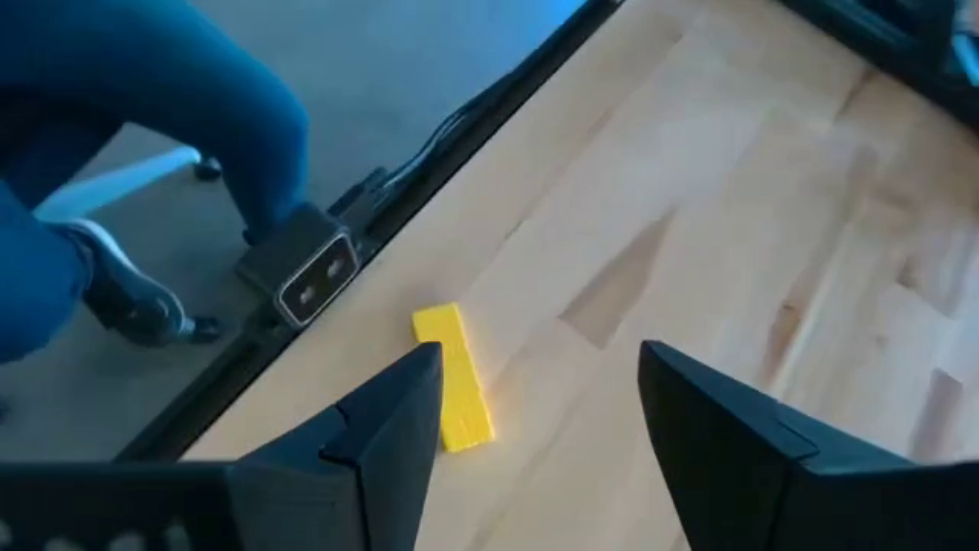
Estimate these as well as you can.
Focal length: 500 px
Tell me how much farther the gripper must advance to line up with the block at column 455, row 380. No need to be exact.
Approximately 12 cm.
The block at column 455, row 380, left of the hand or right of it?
Left.
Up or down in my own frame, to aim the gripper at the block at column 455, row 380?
Down.
